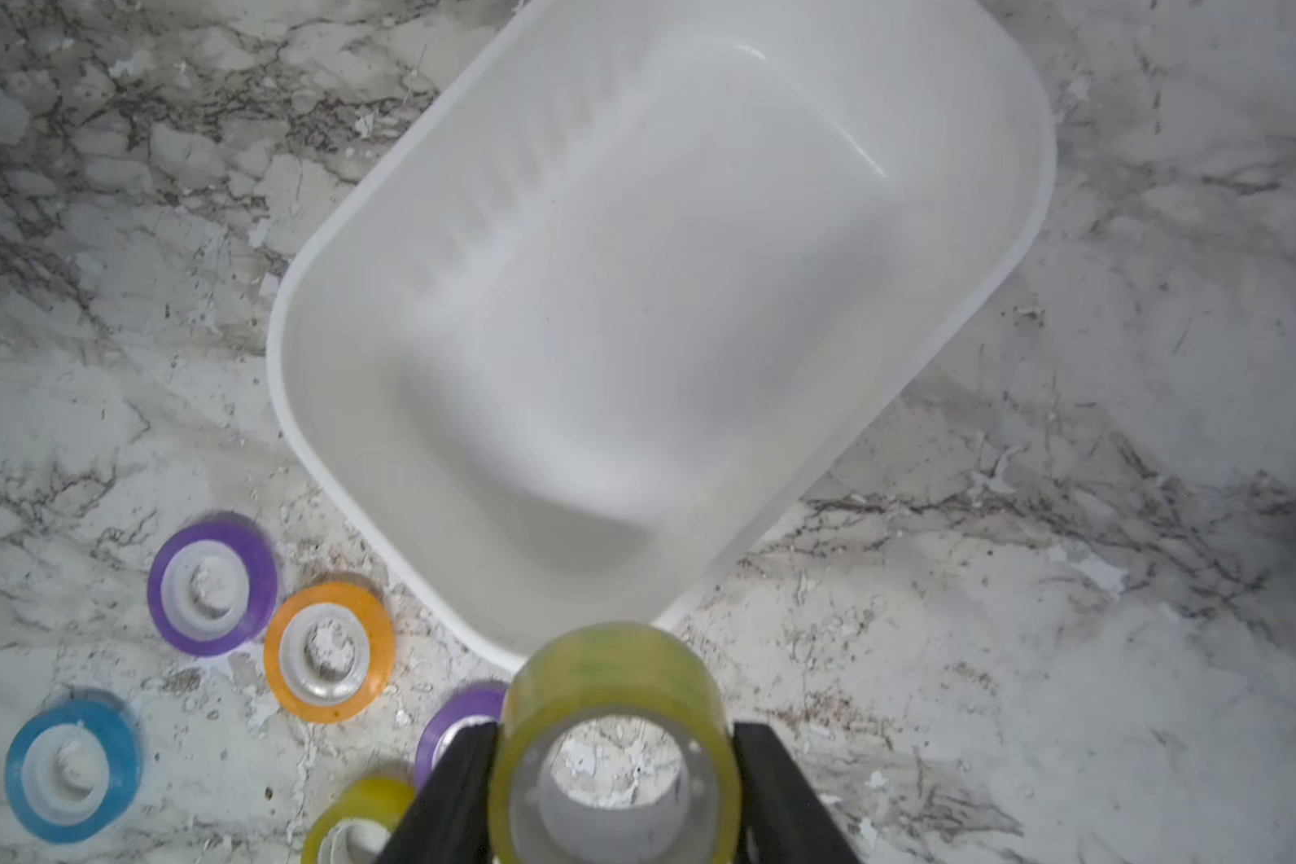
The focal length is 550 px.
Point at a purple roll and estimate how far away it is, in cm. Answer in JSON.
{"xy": [212, 567], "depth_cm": 24.3}
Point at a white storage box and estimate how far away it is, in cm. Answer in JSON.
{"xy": [685, 228], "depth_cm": 22.7}
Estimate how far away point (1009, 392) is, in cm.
22.5
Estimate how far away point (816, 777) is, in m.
0.225
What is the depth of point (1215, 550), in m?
0.219
